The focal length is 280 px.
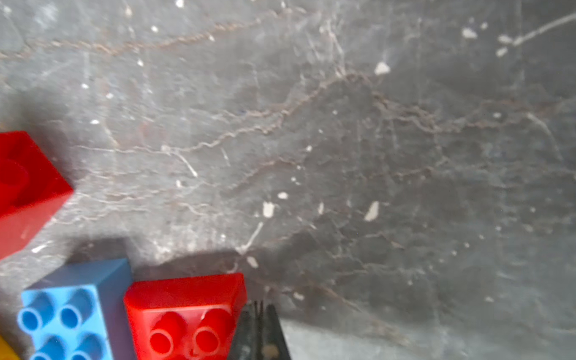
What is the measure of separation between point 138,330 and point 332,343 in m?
0.072

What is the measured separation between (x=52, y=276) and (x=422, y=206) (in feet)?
0.469

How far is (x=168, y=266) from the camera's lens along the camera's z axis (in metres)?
0.113

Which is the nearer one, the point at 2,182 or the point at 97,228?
the point at 2,182

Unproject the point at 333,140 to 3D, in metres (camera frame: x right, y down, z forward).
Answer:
(0.015, -0.013, 0.099)

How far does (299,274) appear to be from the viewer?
11.0 cm

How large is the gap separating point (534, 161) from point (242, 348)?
0.340 feet

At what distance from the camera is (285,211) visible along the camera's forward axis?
10.6cm

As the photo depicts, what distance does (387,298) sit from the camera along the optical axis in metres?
0.110

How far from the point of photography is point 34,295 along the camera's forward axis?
0.101 metres

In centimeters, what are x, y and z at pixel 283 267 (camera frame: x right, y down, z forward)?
(-0.2, 3.0, 11.0)

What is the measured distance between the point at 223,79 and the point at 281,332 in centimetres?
7.7

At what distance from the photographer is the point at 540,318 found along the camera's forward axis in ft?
0.355

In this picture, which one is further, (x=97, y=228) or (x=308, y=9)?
(x=97, y=228)

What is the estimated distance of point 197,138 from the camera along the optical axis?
0.102 metres

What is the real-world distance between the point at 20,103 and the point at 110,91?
41 mm

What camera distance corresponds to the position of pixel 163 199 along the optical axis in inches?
4.24

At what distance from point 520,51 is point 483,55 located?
10 mm

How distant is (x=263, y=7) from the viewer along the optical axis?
0.091m

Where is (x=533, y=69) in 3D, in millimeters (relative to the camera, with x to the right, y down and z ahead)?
(75, -32, 92)
